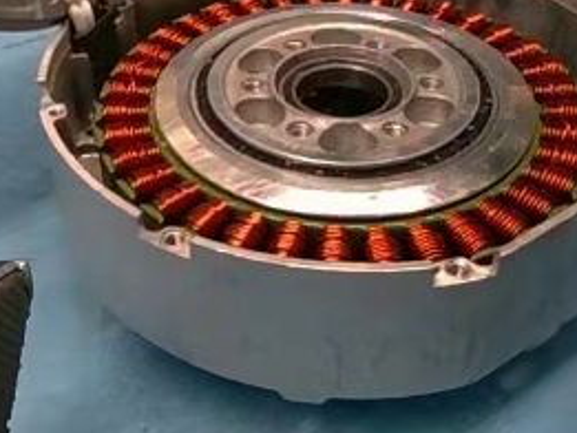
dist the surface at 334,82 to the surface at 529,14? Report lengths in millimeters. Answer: 38 millimeters
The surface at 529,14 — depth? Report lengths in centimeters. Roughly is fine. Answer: 15 centimeters
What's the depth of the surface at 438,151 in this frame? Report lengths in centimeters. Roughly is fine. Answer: 13 centimeters
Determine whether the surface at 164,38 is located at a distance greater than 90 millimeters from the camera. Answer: yep
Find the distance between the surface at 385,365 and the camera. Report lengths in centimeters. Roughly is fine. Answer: 11 centimeters
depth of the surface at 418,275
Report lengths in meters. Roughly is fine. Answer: 0.10 meters
